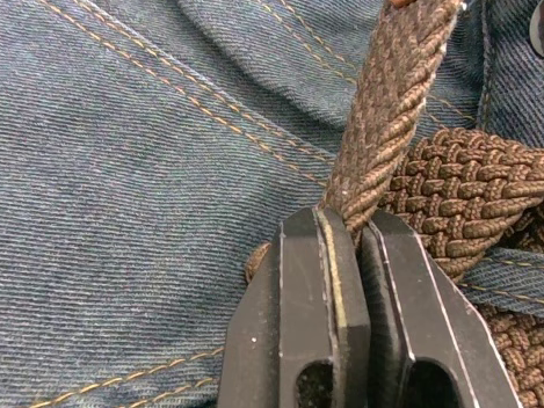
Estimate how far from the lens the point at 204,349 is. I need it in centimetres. It's about 9.2 centimetres away.
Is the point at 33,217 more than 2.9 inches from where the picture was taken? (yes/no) yes
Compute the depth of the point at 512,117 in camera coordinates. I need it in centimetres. I'd say 10.9 centimetres.
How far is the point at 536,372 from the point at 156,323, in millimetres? That's roughly 73 millimetres.
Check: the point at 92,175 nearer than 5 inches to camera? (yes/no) yes
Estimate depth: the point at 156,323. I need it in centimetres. I'd estimate 9.2 centimetres.
